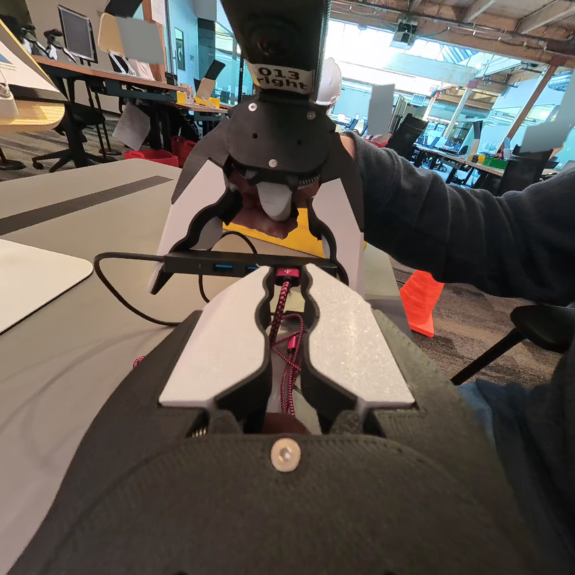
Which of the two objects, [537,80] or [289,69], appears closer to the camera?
[289,69]

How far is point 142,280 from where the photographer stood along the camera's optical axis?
30.9 cm

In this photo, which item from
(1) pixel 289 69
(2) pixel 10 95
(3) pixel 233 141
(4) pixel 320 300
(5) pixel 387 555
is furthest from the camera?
(2) pixel 10 95

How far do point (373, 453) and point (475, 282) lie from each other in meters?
0.364

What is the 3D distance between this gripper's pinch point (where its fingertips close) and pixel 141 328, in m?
0.194

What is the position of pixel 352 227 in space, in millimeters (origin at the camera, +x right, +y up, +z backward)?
(44, 40, -163)

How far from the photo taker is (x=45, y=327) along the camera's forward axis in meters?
0.231

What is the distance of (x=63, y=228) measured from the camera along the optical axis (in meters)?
0.369

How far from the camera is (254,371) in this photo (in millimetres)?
70

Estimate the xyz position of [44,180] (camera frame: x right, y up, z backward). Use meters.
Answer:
(-0.498, 0.220, -0.495)

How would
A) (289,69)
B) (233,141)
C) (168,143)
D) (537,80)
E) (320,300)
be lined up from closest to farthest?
(320,300)
(289,69)
(233,141)
(168,143)
(537,80)

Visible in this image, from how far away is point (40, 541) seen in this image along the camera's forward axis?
0.042m

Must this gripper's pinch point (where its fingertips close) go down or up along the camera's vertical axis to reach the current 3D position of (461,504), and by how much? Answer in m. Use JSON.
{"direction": "down", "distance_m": 0.049}

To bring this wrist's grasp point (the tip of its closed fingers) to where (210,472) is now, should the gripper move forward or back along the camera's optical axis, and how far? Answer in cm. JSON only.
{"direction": "back", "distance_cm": 9.6}

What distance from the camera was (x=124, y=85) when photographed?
6.704 feet

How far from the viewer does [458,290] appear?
194.0 cm

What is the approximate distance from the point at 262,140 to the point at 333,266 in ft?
0.324

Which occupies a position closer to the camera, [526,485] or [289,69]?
[289,69]

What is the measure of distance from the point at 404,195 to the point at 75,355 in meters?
0.356

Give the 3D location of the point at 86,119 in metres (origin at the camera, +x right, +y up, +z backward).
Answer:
(-1.746, 1.455, -2.095)

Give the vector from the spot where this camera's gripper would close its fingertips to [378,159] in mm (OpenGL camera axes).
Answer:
(93, 121, -103)

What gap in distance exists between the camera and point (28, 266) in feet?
0.937

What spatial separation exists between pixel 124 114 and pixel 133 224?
3.455 metres

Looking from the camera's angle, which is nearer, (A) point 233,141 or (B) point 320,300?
(B) point 320,300

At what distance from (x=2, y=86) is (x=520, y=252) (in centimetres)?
53.4

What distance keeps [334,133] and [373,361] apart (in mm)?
160

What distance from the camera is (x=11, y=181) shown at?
1.519ft
